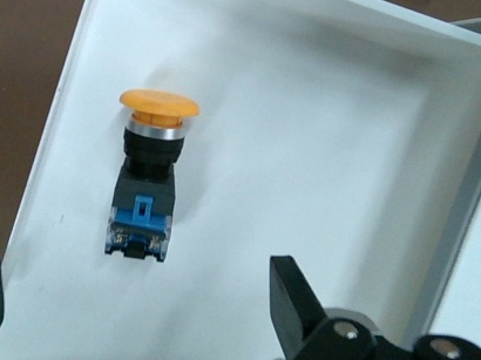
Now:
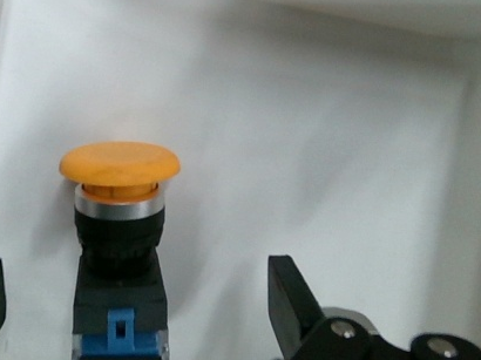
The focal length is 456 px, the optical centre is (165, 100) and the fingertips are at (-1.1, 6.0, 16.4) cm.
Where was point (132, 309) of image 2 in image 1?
[152, 197]
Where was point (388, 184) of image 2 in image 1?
[352, 157]
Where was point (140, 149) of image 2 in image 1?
[174, 96]
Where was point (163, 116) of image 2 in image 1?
[194, 79]
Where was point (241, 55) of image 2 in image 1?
[258, 44]
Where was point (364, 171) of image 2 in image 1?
[335, 144]
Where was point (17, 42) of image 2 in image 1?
[102, 12]
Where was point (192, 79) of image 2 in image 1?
[219, 55]
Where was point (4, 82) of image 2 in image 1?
[90, 38]
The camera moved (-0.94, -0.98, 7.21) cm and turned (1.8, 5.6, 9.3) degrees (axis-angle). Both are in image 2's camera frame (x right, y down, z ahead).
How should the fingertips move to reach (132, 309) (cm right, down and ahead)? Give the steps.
Same point in image 1: (152, 197)
Lens distortion: small
Without the rotation = (152, 197) rotated by (-1.8, -5.6, -9.3) degrees = (124, 217)
Shift in y = 217 - 309 = -92 px
Pixels from centre = 217 - 100 = 117 px
Depth = (focal length * move down - pixels from centre * move ahead) / shift = (456 * (-0.98) - 117 * 7.21) / (-92) = (-446.88 - 843.57) / (-92) = -1290.45 / (-92) = 14.0 cm
Right of the camera = (x - centre x) * depth / focal length = (132 - 165) * 14.0 / 456 = -1.0 cm
Down from the camera = (y - centre y) * depth / focal length = (309 - 100) * 14.0 / 456 = 6.4 cm
From the fingertips = (right, down, depth) - fingertips = (-1.0, 6.4, 14.0) - (-1.1, 6.0, 16.4) = (0.1, 0.4, -2.4) cm
Is that point where the fingertips would close? yes
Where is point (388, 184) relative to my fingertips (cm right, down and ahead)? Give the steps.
Same point in image 1: (352, 157)
Lens distortion: small
Without the rotation = (352, 157) rotated by (-1.8, -5.6, -9.3) degrees = (310, 143)
Shift in x = 310 - 388 = -78 px
Pixels from centre = 310 - 165 = 145 px
Depth = (focal length * move right - pixels from centre * move ahead) / shift = (456 * (-0.94) - 145 * 7.21) / (-78) = (-428.64 - 1045.45) / (-78) = -1474.09 / (-78) = 18.9 cm
Right of the camera = (x - centre x) * depth / focal length = (388 - 165) * 18.9 / 456 = 9.2 cm
Down from the camera = (y - centre y) * depth / focal length = (184 - 100) * 18.9 / 456 = 3.5 cm
From the fingertips = (right, down, depth) - fingertips = (9.2, 3.5, 18.9) - (-1.1, 6.0, 16.4) = (10.3, -2.5, 2.5) cm
Is that point where the fingertips would close? no
